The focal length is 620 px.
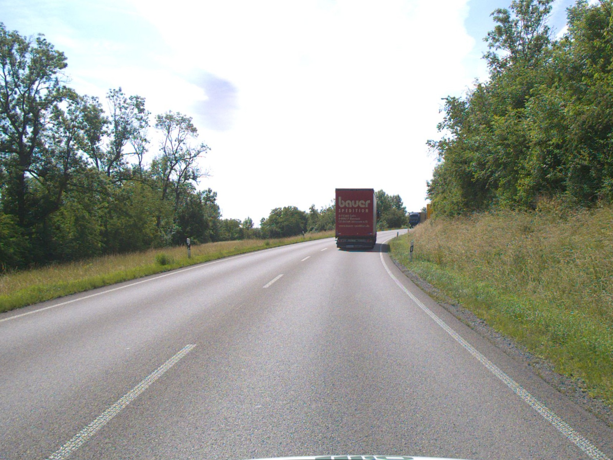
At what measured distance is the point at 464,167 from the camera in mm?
34851

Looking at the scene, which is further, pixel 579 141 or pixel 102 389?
pixel 579 141

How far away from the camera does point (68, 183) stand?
5846 cm

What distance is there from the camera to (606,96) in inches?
600

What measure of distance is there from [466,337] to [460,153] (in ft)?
94.7

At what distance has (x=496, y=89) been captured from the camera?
31020 millimetres

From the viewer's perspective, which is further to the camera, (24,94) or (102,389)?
(24,94)

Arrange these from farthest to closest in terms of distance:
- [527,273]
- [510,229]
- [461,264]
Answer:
[461,264] → [510,229] → [527,273]

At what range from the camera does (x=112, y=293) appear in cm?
1484

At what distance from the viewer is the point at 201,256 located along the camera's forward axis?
2906 centimetres

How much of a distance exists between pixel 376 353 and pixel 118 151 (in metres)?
75.7

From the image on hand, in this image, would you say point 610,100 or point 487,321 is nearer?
point 487,321

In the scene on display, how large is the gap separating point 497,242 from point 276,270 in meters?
7.64

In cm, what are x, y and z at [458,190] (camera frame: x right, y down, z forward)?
(1065, -264, 4281)

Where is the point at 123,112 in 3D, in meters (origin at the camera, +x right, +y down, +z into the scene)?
(-22.95, -14.00, 78.45)

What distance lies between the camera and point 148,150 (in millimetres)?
79440

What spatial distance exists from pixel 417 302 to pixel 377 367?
6163 mm

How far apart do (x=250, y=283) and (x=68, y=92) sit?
5112 cm

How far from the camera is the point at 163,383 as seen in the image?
20.0 ft

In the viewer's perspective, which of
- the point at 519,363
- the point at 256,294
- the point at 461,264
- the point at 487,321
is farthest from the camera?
the point at 461,264

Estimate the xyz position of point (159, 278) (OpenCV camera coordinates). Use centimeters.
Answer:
(-448, 139, 1910)

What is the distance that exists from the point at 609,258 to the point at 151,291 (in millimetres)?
10061

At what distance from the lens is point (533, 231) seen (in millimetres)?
19672
